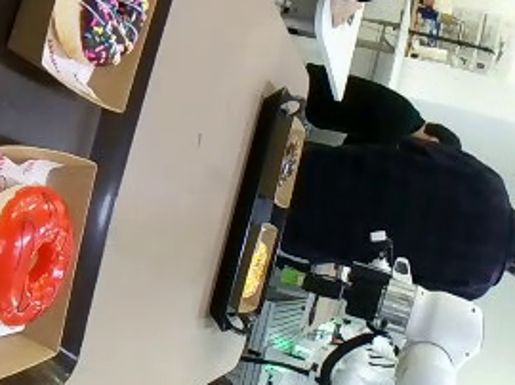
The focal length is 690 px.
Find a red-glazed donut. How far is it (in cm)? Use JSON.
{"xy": [31, 237], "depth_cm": 40.6}
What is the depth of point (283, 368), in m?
2.869
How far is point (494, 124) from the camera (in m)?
4.741
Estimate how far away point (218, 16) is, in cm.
72.5
